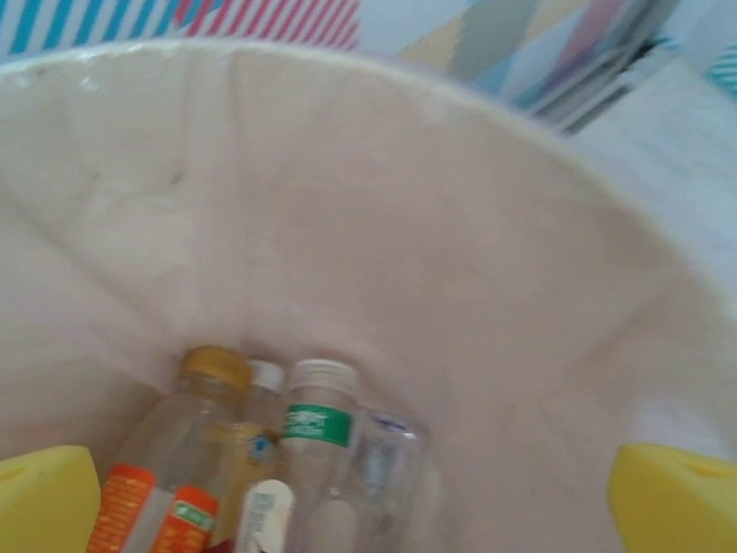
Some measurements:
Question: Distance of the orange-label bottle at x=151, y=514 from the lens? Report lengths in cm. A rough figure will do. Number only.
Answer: 26

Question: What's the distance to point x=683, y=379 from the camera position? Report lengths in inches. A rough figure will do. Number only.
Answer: 5

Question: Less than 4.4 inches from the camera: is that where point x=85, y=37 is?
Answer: no

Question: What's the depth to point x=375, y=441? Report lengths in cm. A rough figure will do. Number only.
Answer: 34

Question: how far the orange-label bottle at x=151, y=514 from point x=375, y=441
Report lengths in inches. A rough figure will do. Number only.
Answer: 6

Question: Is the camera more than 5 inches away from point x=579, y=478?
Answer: yes

